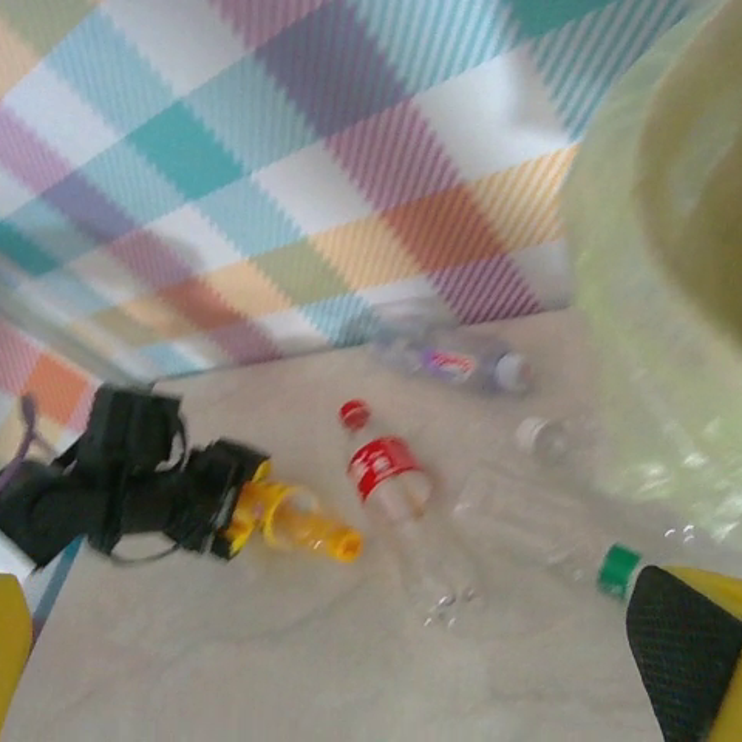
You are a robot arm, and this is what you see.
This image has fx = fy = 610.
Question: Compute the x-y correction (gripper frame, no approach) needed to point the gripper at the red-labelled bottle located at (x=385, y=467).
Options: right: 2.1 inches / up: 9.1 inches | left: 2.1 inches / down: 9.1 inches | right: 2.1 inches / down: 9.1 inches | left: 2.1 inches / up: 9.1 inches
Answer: right: 2.1 inches / down: 9.1 inches

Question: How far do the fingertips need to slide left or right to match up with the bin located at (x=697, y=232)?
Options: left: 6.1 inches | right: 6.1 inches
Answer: right: 6.1 inches

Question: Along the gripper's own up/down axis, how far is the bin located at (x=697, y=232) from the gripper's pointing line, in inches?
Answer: Up: 0.6 inches

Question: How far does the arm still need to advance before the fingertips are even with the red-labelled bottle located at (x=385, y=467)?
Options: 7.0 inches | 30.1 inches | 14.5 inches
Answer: 14.5 inches

